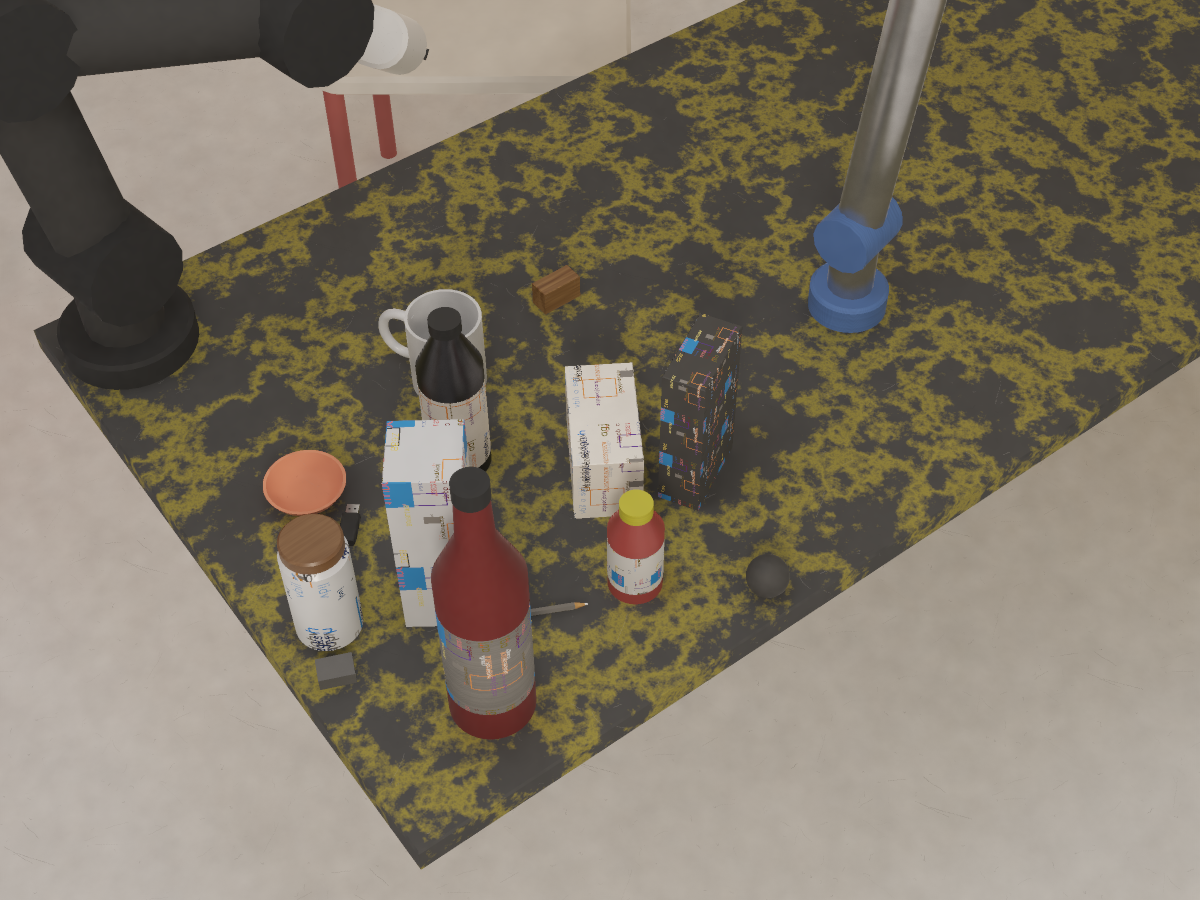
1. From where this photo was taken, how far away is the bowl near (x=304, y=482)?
approx. 1.60 m
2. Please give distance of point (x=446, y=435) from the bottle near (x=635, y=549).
approx. 0.20 m
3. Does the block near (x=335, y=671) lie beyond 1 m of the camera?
yes
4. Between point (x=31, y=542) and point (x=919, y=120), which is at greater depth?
point (x=31, y=542)
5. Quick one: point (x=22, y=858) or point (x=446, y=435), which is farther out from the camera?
point (x=22, y=858)
